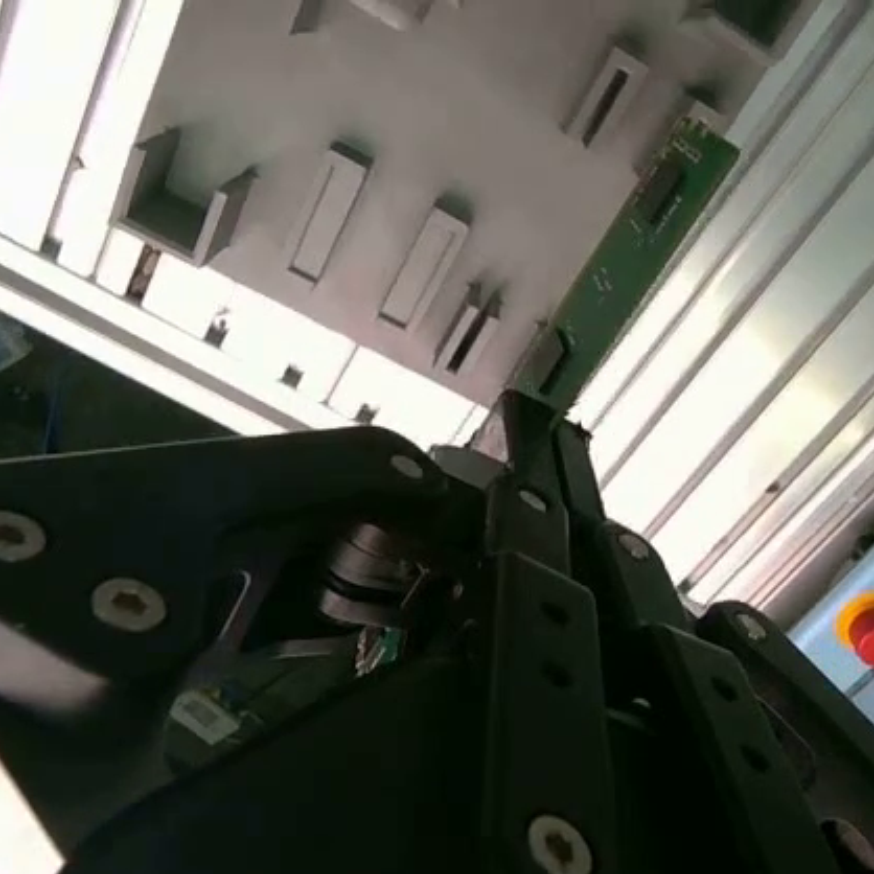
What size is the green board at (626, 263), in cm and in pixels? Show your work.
Physical size ≈ 5.8 cm
Opposite edges: (540, 395), (711, 135)
Size in pixels = √((711 - 540)² + (395 - 135)²) = 311 px
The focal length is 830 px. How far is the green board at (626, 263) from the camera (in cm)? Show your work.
Depth = focal length × physical size / size in pixels = 830 × 5.8 / 311 = 15.5 cm
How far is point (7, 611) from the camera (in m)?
0.066
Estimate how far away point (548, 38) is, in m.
0.314
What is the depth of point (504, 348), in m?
0.381
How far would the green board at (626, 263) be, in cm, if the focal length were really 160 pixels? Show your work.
Depth = focal length × physical size / size in pixels = 160 × 5.8 / 311 = 3.0 cm
